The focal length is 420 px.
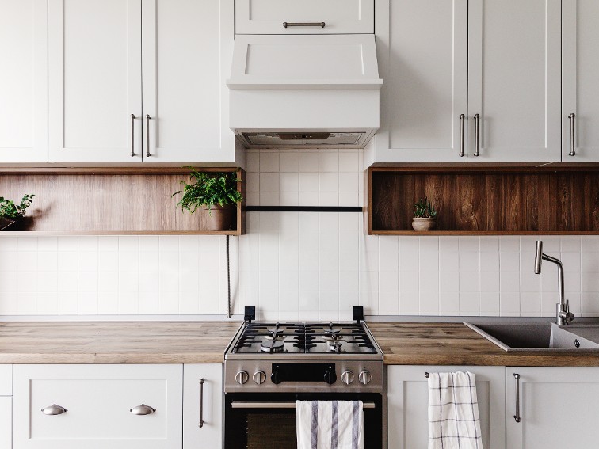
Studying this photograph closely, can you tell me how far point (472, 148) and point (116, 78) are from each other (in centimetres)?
164

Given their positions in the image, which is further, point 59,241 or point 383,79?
point 59,241

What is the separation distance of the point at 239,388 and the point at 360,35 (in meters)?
1.59

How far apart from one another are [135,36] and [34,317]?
1.55 meters

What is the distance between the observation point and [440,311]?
226 cm

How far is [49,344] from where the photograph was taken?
1.82 m

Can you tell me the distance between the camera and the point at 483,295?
2.26 meters

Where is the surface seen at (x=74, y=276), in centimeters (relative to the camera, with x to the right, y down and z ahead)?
(-121, 28, 230)

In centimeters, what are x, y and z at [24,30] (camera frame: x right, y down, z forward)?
(-125, -88, 194)

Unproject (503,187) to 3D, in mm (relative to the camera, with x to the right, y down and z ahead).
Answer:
(1084, -198, 2238)

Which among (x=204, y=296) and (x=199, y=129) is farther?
(x=204, y=296)

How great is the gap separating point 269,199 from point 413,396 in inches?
47.2

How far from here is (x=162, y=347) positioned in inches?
70.4

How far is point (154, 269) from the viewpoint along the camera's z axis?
7.54 ft

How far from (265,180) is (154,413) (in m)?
1.22

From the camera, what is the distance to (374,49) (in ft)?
6.03

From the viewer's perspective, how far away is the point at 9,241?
2.30 meters

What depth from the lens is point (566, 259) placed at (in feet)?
7.36

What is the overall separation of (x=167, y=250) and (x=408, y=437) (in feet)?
4.85

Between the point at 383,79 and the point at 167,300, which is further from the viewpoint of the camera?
the point at 167,300

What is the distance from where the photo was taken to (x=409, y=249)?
2.27 metres
